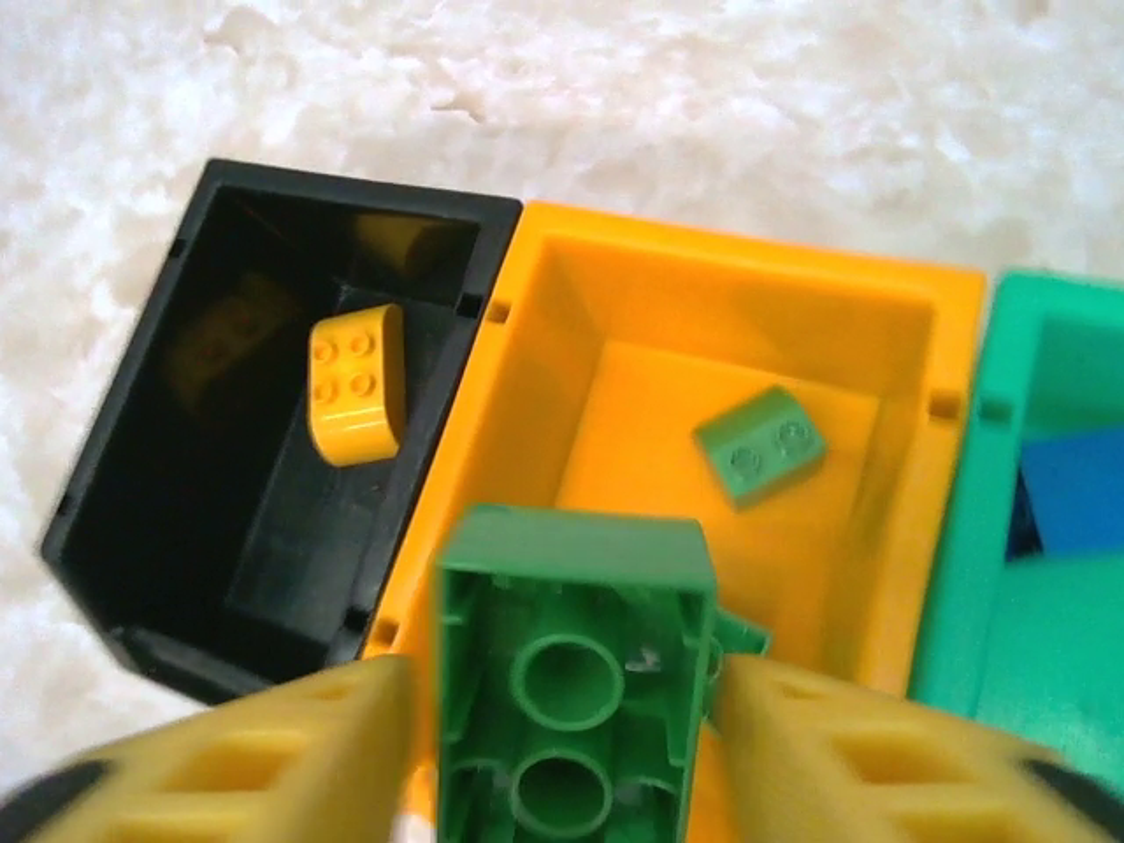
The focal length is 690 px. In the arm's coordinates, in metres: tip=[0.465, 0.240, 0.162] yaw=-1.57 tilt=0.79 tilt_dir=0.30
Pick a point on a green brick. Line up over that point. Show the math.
Green brick: at (571, 675)
Spot straight below the gripper: (570, 689)
Offset right in the image ≈ -0.001 m
Offset up in the image ≈ 0.002 m
Image right, in the arm's axes = (cos(yaw), sin(yaw)) = (cos(-1.57), sin(-1.57)) = (0.001, -1.000)
Image up, in the arm's axes = (-sin(yaw), cos(yaw)) = (1.000, 0.001)
Move = offset right · image right + offset up · image up = -0.001 · (0.001, -1.000) + 0.002 · (1.000, 0.001) = (0.002, 0.001) m
New position = tip + move = (0.465, 0.240) + (0.002, 0.001) = (0.467, 0.241) m
Distance to move = √(0.002² + 0.001²) = 0.002 m
Lined up to begin with (within 0.02 m)? 0.002 < 0.02, so yes
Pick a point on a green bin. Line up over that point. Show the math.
Green bin: at (987, 529)
Spot straight below the gripper: (570, 689)
Offset right in the image ≈ 0.073 m
Offset up in the image ≈ 0.029 m
Image right, in the arm's axes = (cos(yaw), sin(yaw)) = (cos(-1.57), sin(-1.57)) = (0.001, -1.000)
Image up, in the arm's axes = (-sin(yaw), cos(yaw)) = (1.000, 0.001)
Move = offset right · image right + offset up · image up = 0.073 · (0.001, -1.000) + 0.029 · (1.000, 0.001) = (0.029, -0.073) m
New position = tip + move = (0.465, 0.240) + (0.029, -0.073) = (0.494, 0.167) m
Distance to move = √(0.029² + (-0.073)²) = 0.079 m
Lined up to begin with (within 0.02 m)? 0.079 ≥ 0.02, so no
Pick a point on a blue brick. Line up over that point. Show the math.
Blue brick: at (1075, 494)
Spot straight below the gripper: (570, 689)
Offset right in the image ≈ 0.107 m
Offset up in the image ≈ 0.043 m
Image right, in the arm's axes = (cos(yaw), sin(yaw)) = (cos(-1.57), sin(-1.57)) = (0.001, -1.000)
Image up, in the arm's axes = (-sin(yaw), cos(yaw)) = (1.000, 0.001)
Move = offset right · image right + offset up · image up = 0.107 · (0.001, -1.000) + 0.043 · (1.000, 0.001) = (0.043, -0.107) m
New position = tip + move = (0.465, 0.240) + (0.043, -0.107) = (0.508, 0.133) m
Distance to move = √(0.043² + (-0.107)²) = 0.115 m
Lined up to begin with (within 0.02 m)? 0.115 ≥ 0.02, so no
